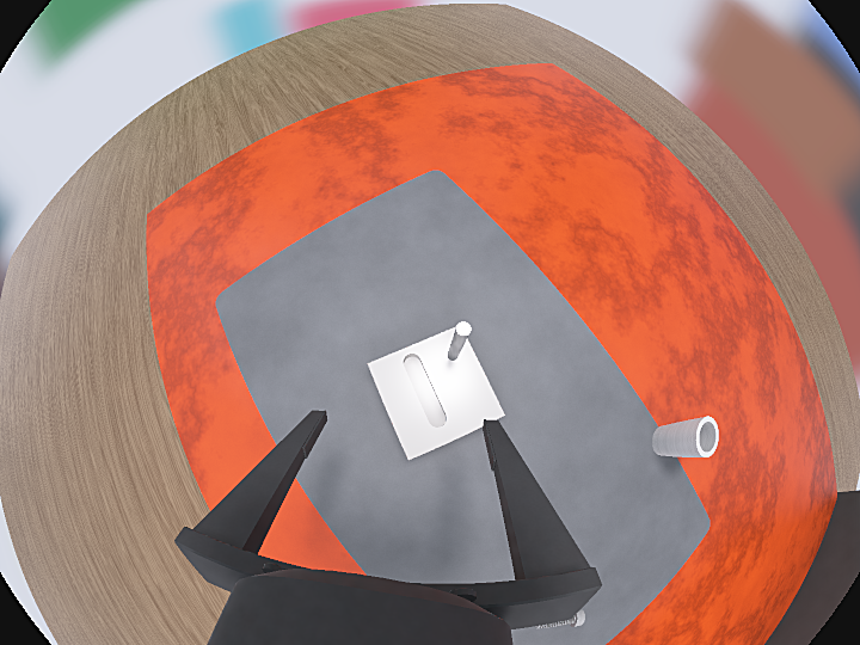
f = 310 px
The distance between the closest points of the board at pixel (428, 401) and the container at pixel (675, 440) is 0.139 m.
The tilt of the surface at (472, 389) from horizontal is 0°.
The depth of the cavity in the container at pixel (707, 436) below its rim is 0.050 m.
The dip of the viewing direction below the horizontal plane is 70°.
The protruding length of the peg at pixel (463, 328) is 0.055 m.
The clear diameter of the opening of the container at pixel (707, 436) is 0.023 m.
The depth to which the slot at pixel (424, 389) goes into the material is 0.009 m.
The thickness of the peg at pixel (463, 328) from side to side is 0.008 m.
